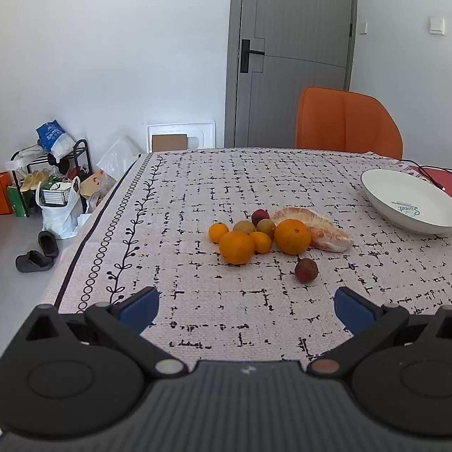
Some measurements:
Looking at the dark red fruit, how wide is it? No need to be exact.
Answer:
Maybe 1 in.
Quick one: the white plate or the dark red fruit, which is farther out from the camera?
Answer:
the white plate
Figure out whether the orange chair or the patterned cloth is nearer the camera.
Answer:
The patterned cloth is the nearer one.
